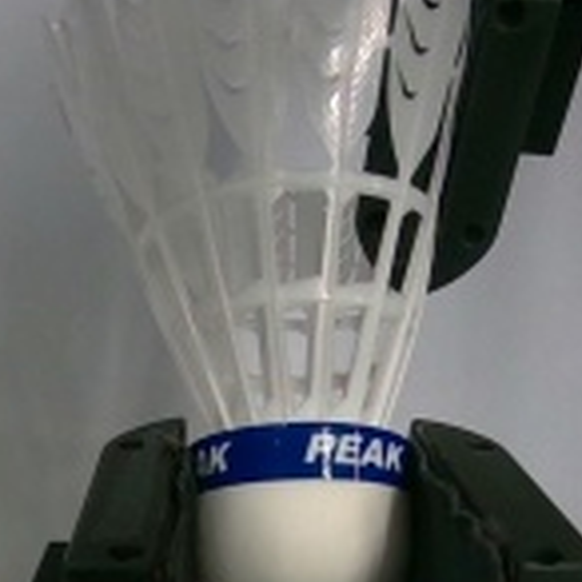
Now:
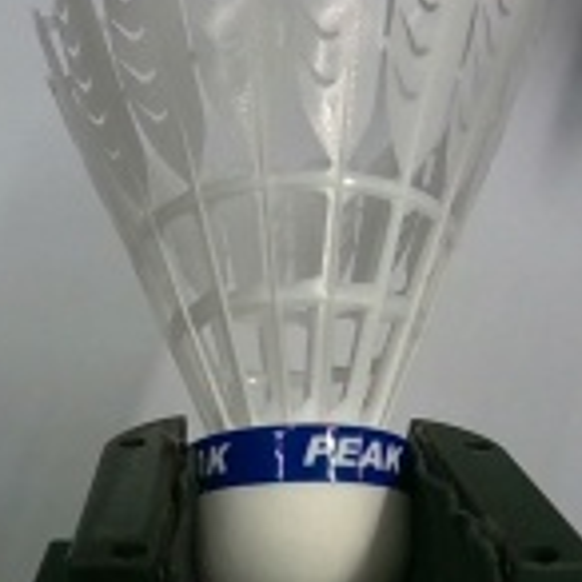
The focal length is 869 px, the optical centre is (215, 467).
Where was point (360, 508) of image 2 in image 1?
moved
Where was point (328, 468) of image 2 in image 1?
moved
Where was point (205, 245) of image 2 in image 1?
moved
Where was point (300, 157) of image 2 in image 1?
moved
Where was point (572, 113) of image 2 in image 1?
hidden
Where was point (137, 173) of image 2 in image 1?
moved
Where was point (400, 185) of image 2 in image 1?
moved
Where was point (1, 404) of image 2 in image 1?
out of view
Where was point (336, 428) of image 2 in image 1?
moved
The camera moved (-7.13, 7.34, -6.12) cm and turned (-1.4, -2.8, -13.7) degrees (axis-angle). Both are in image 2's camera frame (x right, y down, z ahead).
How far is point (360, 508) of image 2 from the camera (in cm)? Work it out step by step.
In image 1: it moved, so can't triangulate
Depth ≈ 9.2 cm
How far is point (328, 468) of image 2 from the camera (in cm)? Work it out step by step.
In image 1: it moved, so can't triangulate
Depth ≈ 9.1 cm
